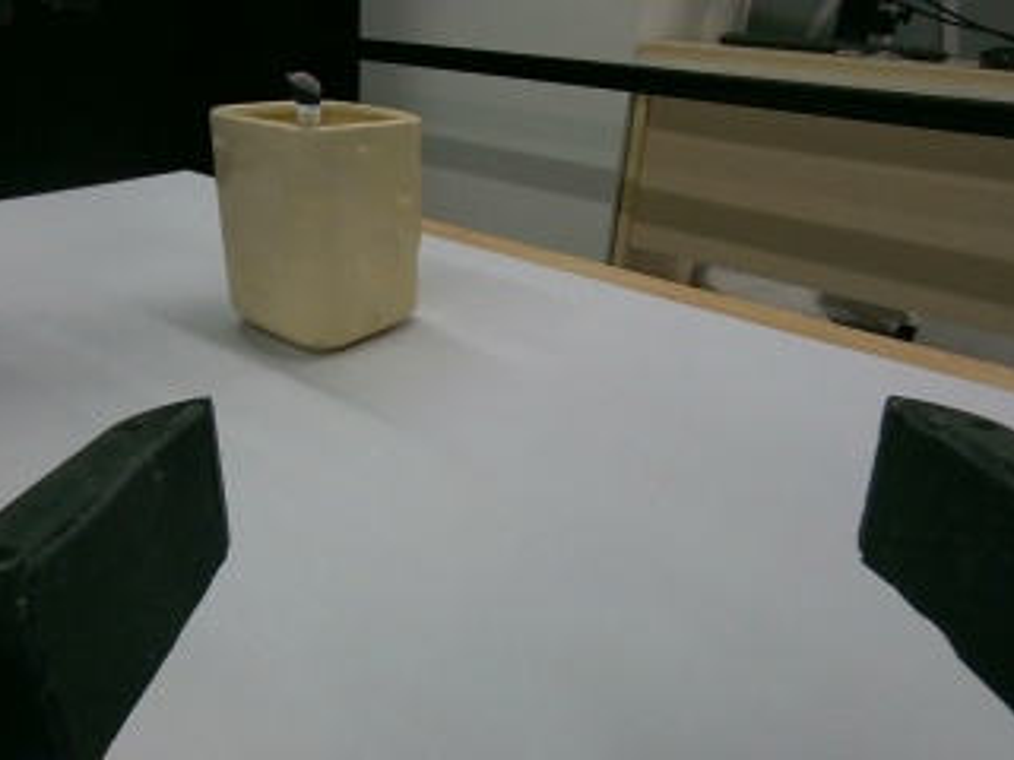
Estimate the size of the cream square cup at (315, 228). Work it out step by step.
Real size ≈ 10.4 cm
Endpoints: (315, 128), (315, 349)
Size in the image = 349 - 128 = 221 px
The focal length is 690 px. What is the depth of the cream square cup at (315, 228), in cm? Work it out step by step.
Depth = focal length × real size / size in the image = 690 × 10.4 / 221 = 32.5 cm
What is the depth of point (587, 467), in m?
0.27
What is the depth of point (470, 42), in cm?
154.5
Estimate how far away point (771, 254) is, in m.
1.41
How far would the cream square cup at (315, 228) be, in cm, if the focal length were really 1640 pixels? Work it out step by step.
Depth = focal length × real size / size in the image = 1640 × 10.4 / 221 = 77.2 cm
